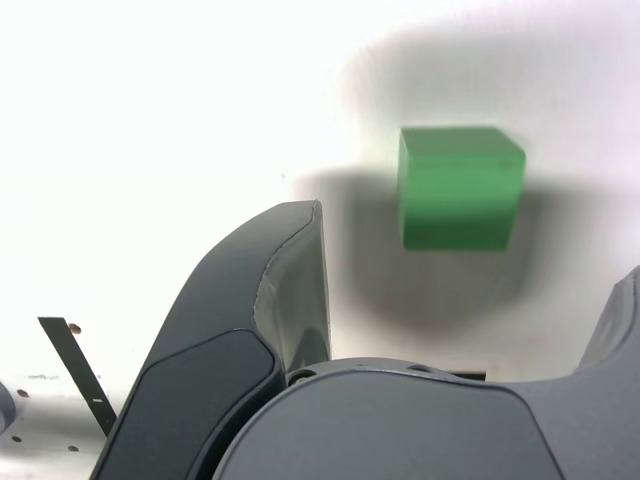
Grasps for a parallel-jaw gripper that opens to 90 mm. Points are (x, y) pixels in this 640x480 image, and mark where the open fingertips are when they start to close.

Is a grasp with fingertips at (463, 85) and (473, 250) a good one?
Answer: Yes

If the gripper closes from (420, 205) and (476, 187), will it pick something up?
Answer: No

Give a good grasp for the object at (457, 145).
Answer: [[439, 255], [452, 79]]

